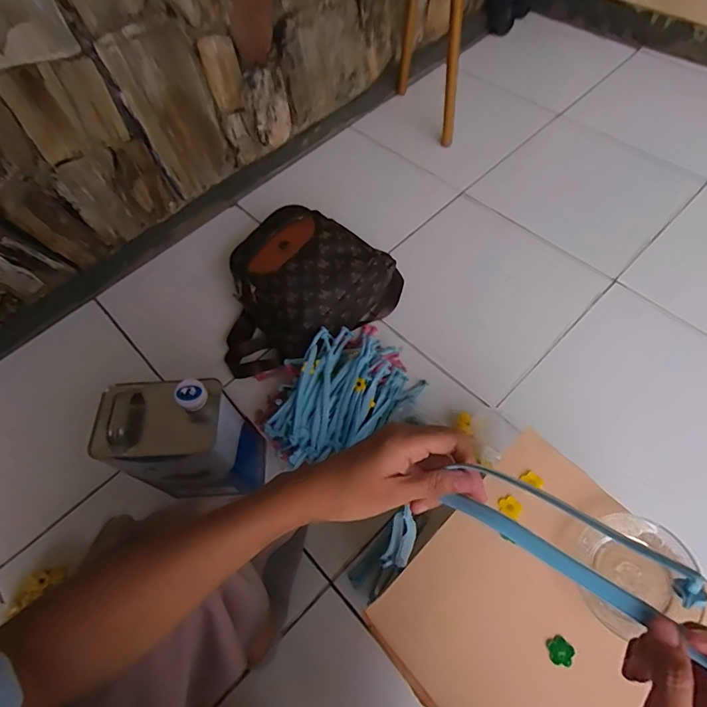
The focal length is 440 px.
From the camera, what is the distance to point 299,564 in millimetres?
690

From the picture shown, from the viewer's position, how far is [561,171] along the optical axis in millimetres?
1103

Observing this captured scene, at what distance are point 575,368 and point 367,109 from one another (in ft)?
2.81

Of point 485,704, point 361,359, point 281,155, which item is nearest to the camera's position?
point 485,704

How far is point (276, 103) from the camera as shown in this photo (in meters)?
1.02

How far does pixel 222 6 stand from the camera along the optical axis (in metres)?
0.83

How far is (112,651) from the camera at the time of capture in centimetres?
27.5

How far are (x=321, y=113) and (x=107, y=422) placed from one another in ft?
3.00

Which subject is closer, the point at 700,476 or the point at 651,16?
the point at 700,476

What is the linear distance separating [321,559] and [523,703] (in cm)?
34.8

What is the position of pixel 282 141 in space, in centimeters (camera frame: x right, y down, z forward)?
(-17.3, -51.6, 108.3)

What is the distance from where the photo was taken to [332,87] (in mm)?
1099

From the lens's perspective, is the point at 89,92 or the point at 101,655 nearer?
the point at 101,655

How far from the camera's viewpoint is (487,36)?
51.73 inches

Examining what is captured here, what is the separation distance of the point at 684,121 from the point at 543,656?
1333 mm

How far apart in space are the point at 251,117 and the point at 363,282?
0.51 meters

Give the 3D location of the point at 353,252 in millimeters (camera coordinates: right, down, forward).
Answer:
(-1, -183, 802)

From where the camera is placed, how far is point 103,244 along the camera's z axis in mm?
922

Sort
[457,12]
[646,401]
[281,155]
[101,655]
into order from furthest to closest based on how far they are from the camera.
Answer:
[281,155] > [457,12] > [646,401] > [101,655]

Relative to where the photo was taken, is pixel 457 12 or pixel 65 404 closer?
pixel 457 12

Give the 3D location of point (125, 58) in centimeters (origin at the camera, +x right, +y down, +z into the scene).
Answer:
(-39.5, -51.2, 77.0)

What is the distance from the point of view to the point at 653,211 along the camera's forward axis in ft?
3.37

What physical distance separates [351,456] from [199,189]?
0.91m
